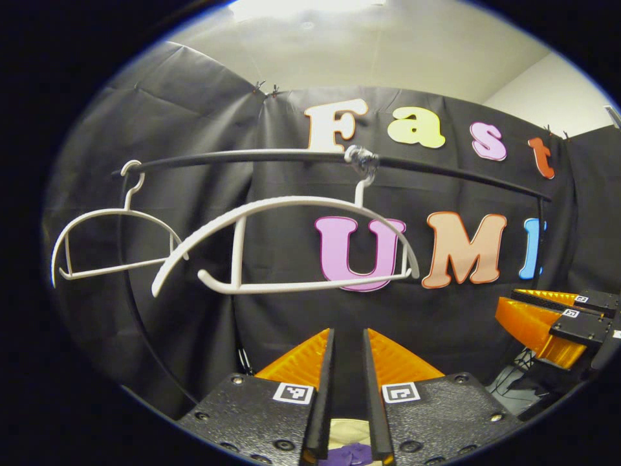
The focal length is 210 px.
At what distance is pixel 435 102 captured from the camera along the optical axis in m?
0.541

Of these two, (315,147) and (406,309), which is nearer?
(406,309)

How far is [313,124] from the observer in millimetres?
685

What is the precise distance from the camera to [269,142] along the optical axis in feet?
2.438

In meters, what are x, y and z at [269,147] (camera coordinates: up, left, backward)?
(0.373, 0.173, -0.740)

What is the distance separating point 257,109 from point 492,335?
1433mm

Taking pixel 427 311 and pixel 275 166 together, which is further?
pixel 275 166

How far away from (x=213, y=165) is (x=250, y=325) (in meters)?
0.644

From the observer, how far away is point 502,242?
1.352 feet

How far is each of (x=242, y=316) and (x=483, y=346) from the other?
849 millimetres

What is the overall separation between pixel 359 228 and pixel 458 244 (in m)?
0.288

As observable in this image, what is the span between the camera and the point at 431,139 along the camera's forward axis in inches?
20.98

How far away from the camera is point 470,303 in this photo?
0.436 metres

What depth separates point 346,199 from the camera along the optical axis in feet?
2.004

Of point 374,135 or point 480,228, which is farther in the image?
point 374,135

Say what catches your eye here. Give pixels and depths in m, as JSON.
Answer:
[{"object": "black rail", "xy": [227, 156], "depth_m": 0.184}]

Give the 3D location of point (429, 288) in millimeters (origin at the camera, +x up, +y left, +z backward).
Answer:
(-175, -319, -480)

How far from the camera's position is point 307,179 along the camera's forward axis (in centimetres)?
66.5
